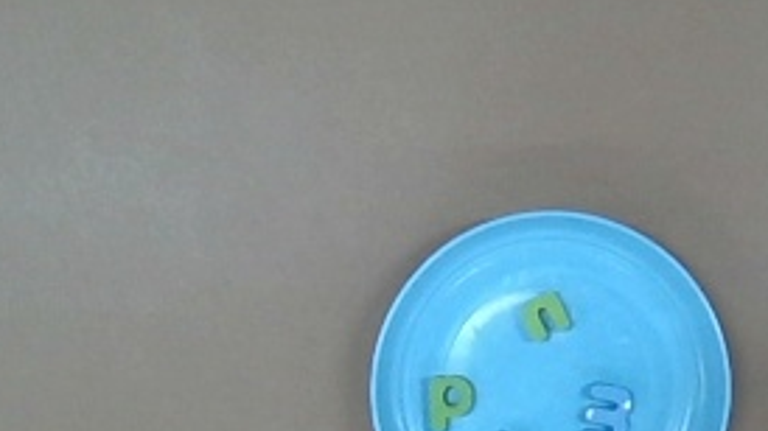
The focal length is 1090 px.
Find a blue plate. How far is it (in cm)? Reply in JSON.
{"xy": [553, 365], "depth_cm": 62.1}
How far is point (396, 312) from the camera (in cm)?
59.6
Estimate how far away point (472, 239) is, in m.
0.598
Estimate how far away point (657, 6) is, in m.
0.614
